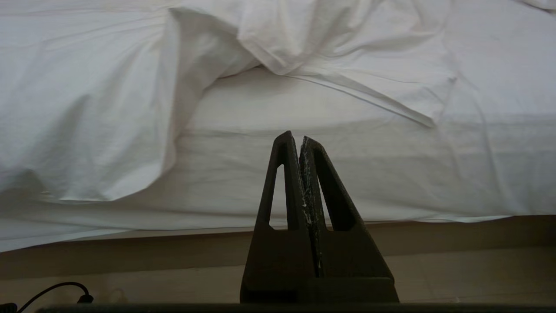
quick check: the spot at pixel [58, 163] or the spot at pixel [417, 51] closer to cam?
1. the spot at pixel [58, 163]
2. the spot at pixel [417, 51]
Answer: 1
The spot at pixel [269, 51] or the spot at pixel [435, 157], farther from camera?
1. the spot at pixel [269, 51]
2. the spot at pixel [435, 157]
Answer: 2
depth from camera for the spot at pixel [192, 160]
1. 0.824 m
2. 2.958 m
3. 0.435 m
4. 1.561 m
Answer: 3
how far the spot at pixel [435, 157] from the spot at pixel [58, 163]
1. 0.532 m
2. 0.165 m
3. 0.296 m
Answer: 1
